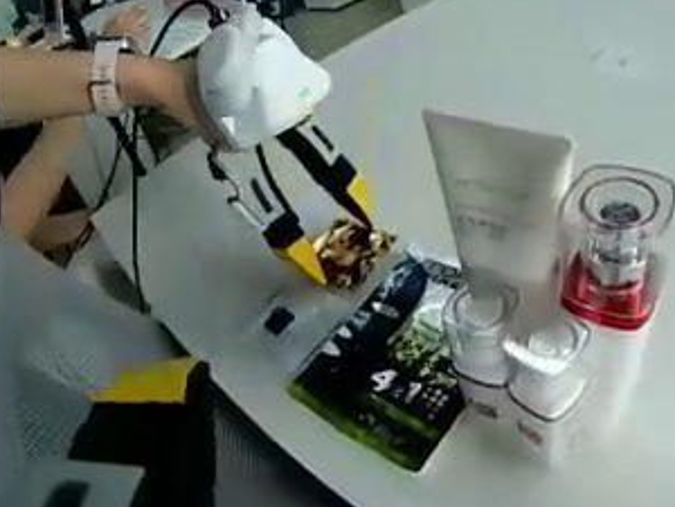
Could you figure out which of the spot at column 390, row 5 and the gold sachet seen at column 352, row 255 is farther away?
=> the spot at column 390, row 5
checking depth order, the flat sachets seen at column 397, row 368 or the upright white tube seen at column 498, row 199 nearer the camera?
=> the upright white tube
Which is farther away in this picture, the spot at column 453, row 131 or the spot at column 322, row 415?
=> the spot at column 322, row 415
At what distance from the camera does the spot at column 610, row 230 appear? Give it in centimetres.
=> 13.6 centimeters
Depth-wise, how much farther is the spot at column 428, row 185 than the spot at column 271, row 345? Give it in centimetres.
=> 7.9 centimeters
